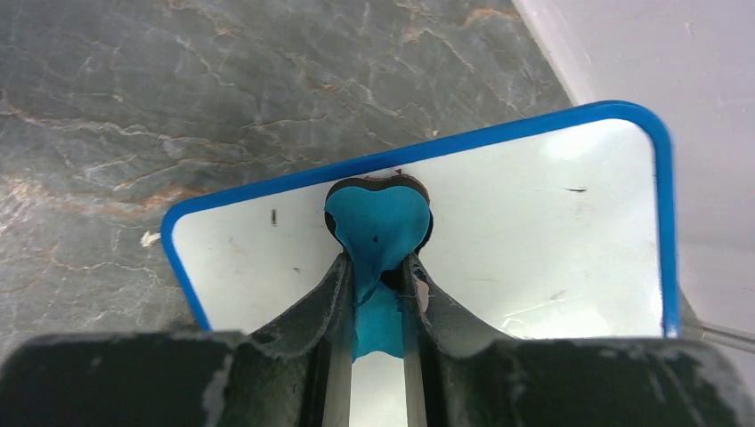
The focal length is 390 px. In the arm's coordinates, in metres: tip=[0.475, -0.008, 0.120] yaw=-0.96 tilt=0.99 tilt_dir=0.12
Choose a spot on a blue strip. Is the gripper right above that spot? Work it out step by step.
Blue strip: pixel (604, 110)
Where the gripper would land: (279, 238)
Error right in the image ≈ 0.052 m
Error up in the image ≈ 0.054 m
Image right, in the arm's axes = (cos(yaw), sin(yaw)) = (cos(-0.96), sin(-0.96)) = (0.574, -0.819)
Image up, in the arm's axes = (-sin(yaw), cos(yaw)) = (0.819, 0.574)
Move = error right × image right + error up × image up = 0.052 × (0.574, -0.819) + 0.054 × (0.819, 0.574) = (0.074, -0.012) m
Target = tip + move = (0.475, -0.008) + (0.074, -0.012) = (0.549, -0.020) m
Distance to move = √(0.074² + (-0.012)²) = 0.075 m
Lined up (within 0.02 m)? 0.075 ≥ 0.02, so no
